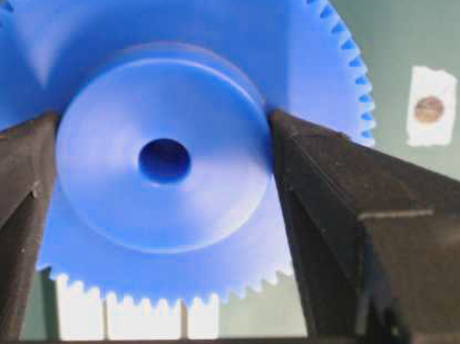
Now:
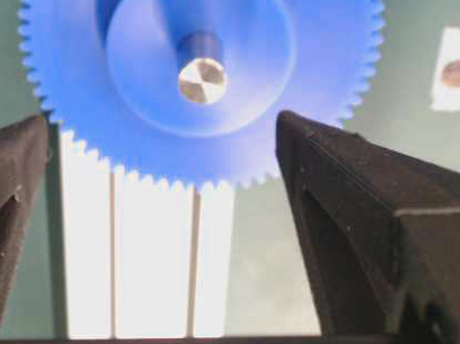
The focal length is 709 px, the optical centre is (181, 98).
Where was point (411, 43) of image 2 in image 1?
[382, 84]
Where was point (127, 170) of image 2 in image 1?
moved
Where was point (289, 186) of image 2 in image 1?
moved
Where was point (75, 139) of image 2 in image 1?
moved
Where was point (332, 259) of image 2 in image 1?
on the gripper
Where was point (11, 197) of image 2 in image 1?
on the gripper
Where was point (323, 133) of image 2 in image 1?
on the gripper
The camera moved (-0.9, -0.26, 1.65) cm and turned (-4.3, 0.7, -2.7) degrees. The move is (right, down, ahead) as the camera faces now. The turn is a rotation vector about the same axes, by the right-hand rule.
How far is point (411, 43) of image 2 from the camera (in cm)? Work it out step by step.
Match in image 1: (382, 84)
Lens distortion: small
Corrected for the turn = (382, 84) rotated by (4.3, -0.7, 2.7) degrees = (375, 40)
Shift in x = 375 − 411 = -36 px
Pixels from centre = 375 − 181 = 194 px
Depth = (focal length × move right − pixels from centre × move ahead) / shift = (709 × (-0.9) − 194 × 1.65) / (-36) = (-638.1 − 320.1) / (-36) = -958.2 / (-36) = 26.6 cm
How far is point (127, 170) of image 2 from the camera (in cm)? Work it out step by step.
Match in image 1: it moved, so can't triangulate
Depth ≈ 22.1 cm
